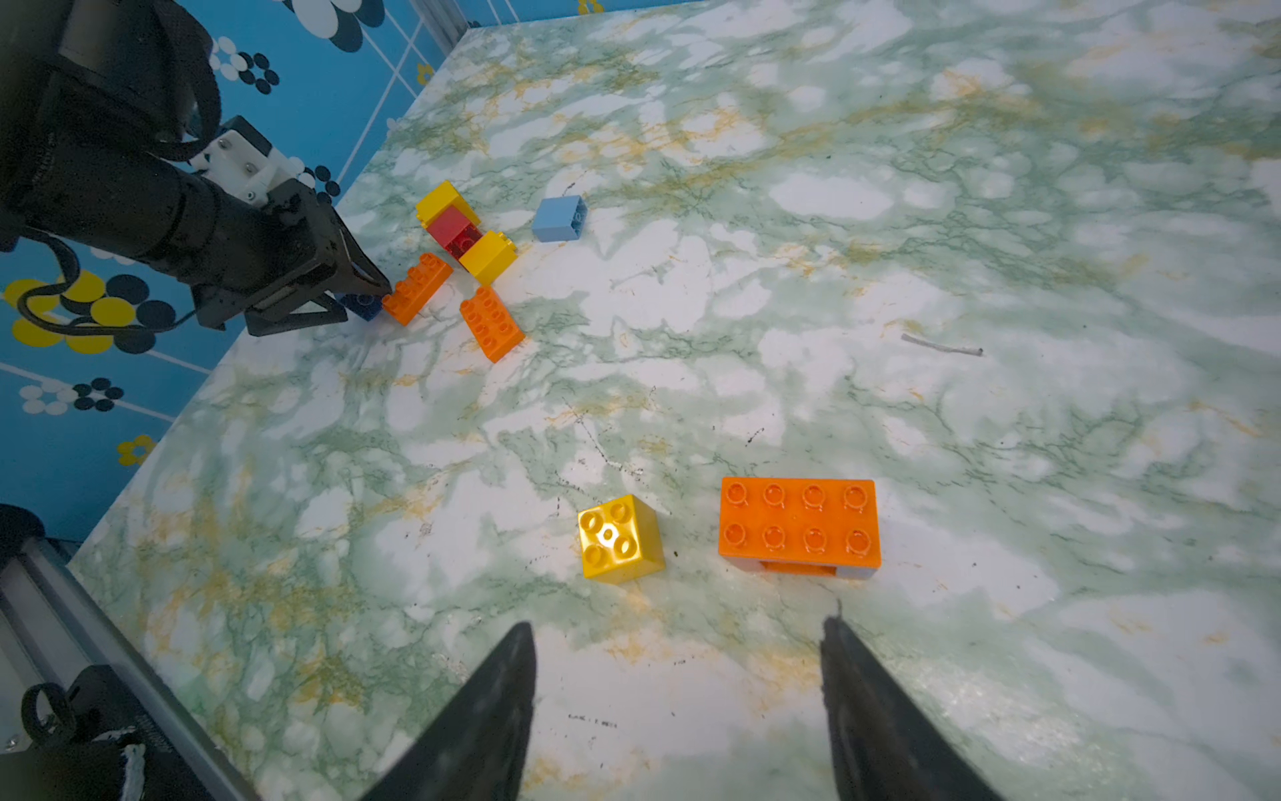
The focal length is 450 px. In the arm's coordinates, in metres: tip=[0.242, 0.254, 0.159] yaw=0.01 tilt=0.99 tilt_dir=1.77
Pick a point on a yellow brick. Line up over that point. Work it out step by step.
Yellow brick: at (620, 538)
Spot straight below the gripper: (757, 655)
Error right in the image: about -0.060 m
Error up in the image: about 0.047 m
Image right, in the arm's axes = (cos(yaw), sin(yaw)) = (cos(0.01), sin(0.01)) = (1.000, 0.010)
Image up, in the arm's axes = (-sin(yaw), cos(yaw)) = (-0.010, 1.000)
Move = error right * image right + error up * image up = -0.060 * (1.000, 0.010) + 0.047 * (-0.010, 1.000) = (-0.060, 0.046) m
Target = tip + move = (0.242, 0.254) + (-0.060, 0.046) = (0.182, 0.300) m
Length of the move = sqrt((-0.060)^2 + 0.046^2) = 0.076 m
Lined up before moving (within 0.02 m)? 0.076 >= 0.02, so no
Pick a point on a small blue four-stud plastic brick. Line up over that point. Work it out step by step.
Small blue four-stud plastic brick: at (562, 212)
Spot straight below the gripper: (757, 655)
Error right in the image: about -0.133 m
Error up in the image: about 0.302 m
Image right, in the arm's axes = (cos(yaw), sin(yaw)) = (cos(0.01), sin(0.01)) = (1.000, 0.010)
Image up, in the arm's axes = (-sin(yaw), cos(yaw)) = (-0.010, 1.000)
Move = error right * image right + error up * image up = -0.133 * (1.000, 0.010) + 0.302 * (-0.010, 1.000) = (-0.136, 0.301) m
Target = tip + move = (0.242, 0.254) + (-0.136, 0.301) = (0.106, 0.555) m
Length of the move = sqrt((-0.136)^2 + 0.301^2) = 0.330 m
Lined up before moving (within 0.02 m)? 0.330 >= 0.02, so no
